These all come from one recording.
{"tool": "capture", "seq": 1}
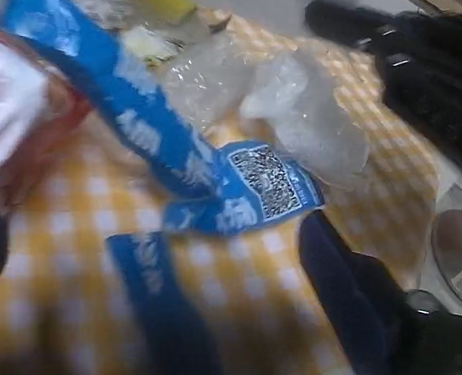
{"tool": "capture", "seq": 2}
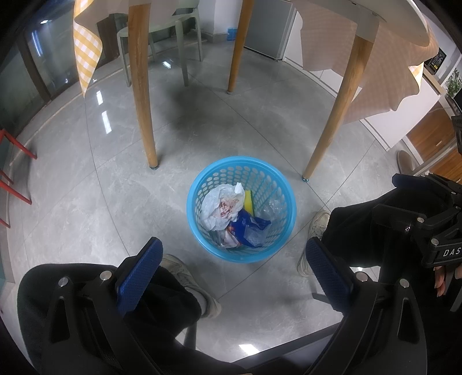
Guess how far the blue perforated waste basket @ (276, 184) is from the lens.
475 millimeters.
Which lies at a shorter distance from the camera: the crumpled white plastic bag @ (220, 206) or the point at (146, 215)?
The crumpled white plastic bag @ (220, 206).
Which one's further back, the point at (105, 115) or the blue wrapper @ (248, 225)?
The point at (105, 115).
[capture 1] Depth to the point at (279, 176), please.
203 millimeters.
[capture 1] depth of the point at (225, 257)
170 millimeters.
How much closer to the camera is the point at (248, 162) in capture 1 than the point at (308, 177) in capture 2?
520 millimeters.
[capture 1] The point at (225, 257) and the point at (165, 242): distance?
25 millimeters.
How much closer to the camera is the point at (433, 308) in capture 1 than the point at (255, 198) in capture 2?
522 millimeters.
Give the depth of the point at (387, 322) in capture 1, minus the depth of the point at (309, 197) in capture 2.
-640 millimeters.
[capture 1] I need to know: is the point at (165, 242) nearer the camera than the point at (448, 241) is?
Yes.
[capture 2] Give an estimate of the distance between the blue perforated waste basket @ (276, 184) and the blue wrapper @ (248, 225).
136 millimeters.
